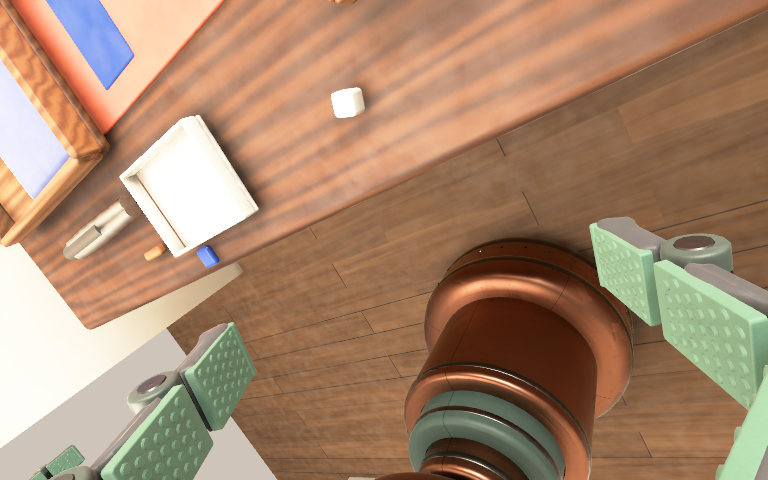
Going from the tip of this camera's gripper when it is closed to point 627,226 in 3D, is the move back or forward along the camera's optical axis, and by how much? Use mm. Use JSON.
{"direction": "back", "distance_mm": 26}

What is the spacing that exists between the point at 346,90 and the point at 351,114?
0.02 m

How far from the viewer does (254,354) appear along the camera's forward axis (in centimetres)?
198.9

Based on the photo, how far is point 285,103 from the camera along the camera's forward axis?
42.8 centimetres

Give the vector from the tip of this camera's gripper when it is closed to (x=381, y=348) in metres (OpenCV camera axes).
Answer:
(-0.019, 0.371, 1.428)

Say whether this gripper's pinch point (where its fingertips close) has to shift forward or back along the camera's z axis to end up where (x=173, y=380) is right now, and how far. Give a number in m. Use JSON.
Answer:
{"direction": "back", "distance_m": 0.029}

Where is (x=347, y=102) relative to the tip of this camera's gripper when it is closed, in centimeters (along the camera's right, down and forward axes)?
(-4.1, -14.1, 20.5)

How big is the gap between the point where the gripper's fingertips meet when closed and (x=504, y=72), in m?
0.23

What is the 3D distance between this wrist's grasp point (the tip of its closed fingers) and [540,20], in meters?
0.24

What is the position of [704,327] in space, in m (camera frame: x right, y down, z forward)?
(0.074, 0.020, 0.102)

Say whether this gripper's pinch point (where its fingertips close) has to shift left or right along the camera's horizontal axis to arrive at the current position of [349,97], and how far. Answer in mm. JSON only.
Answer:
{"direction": "left", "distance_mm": 39}

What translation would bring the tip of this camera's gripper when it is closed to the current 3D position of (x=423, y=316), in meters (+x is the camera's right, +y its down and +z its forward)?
(0.119, 0.226, 1.269)

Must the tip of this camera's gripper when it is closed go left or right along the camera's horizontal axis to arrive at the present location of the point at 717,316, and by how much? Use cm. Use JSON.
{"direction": "right", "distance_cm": 6.2}

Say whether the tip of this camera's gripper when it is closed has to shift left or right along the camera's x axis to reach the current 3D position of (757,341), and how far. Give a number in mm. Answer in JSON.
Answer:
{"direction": "right", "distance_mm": 63}

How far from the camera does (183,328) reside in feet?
7.11

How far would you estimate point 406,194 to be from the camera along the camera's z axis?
4.129 ft

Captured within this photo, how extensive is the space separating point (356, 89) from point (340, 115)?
0.085ft

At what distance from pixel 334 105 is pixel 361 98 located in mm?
25

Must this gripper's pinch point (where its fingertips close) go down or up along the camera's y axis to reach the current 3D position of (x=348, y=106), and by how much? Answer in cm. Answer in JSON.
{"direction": "up", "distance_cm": 13.8}

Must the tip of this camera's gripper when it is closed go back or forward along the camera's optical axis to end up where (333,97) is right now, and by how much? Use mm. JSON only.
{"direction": "forward", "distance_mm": 209}
